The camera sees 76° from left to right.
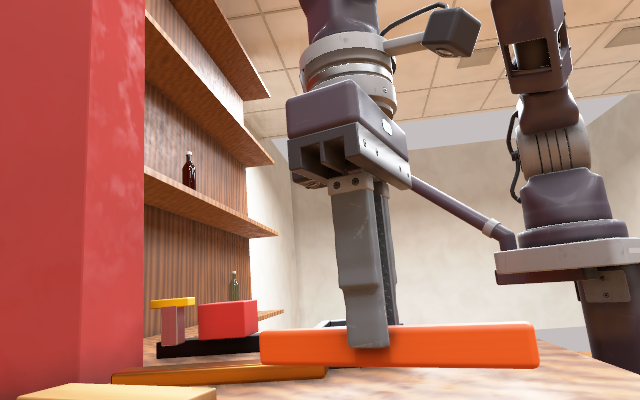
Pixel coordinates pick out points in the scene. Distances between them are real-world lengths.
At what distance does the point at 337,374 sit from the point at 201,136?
8.001ft

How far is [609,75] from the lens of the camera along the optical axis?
464.0cm

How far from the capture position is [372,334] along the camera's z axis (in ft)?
0.81

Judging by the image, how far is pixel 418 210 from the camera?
7.16 metres

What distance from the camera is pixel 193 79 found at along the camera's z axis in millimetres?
2052

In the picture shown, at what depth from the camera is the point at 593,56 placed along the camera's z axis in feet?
13.72

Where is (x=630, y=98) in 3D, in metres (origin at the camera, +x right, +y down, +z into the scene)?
(4.292, -1.403, 5.705)

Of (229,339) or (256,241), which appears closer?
(229,339)

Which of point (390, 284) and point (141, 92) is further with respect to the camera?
point (141, 92)

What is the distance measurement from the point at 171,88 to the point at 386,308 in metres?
2.12

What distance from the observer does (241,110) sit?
3.62m

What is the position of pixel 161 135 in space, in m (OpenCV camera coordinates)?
(-0.812, -0.330, 2.114)

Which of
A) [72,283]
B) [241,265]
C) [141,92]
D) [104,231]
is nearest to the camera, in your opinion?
[72,283]

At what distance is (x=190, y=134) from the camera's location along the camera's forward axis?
247.7 centimetres

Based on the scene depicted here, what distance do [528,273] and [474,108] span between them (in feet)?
16.64

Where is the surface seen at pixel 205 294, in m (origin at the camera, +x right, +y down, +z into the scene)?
(-0.678, 0.560, 2.444)

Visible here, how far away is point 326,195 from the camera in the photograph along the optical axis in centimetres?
743.1

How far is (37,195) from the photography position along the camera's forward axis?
46.2 centimetres

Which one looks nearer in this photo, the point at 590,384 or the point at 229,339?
the point at 590,384

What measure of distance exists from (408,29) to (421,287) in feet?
15.09

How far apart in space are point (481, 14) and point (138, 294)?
3.60 metres

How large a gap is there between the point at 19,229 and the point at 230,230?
8.122 ft

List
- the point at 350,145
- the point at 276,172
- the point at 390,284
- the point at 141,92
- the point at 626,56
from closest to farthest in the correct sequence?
1. the point at 350,145
2. the point at 390,284
3. the point at 141,92
4. the point at 626,56
5. the point at 276,172
